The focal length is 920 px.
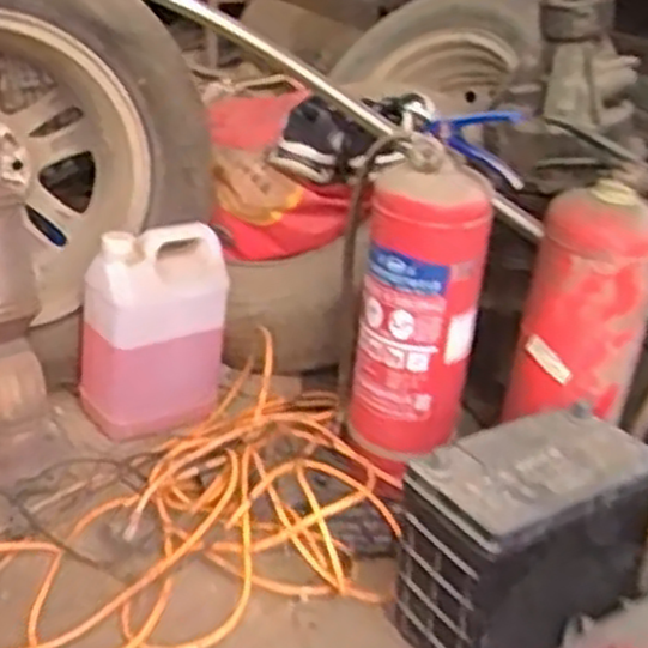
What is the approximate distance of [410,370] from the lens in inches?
41.12

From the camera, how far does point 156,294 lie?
1091mm

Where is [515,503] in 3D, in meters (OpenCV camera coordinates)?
(0.169, 0.159, 0.839)

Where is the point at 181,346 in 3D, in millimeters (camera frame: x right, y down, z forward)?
(-208, 33, 1341)

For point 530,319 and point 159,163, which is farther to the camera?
point 159,163

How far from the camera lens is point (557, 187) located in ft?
3.578

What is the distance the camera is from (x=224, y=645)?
0.883 m

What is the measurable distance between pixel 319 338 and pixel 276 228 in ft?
0.560

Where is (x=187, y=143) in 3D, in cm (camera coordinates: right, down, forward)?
(-18.4, -24.4, 122.8)

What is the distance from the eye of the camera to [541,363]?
1.029 metres

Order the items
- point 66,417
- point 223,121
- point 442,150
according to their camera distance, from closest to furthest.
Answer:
point 442,150 → point 66,417 → point 223,121

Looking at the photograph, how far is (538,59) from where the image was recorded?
1.075m

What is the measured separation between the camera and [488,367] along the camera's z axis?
1.272 meters

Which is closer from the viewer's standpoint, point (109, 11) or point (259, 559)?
point (259, 559)

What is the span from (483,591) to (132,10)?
811 mm

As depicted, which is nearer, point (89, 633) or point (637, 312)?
point (89, 633)

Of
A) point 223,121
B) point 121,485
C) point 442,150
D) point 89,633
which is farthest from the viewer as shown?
point 223,121

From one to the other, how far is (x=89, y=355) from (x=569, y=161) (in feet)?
2.133

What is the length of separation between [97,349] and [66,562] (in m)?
0.323

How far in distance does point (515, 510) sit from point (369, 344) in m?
0.296

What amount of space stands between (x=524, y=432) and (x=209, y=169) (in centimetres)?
61.0

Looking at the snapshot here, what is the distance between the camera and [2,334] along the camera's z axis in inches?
41.09

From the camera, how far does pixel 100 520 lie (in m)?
1.023
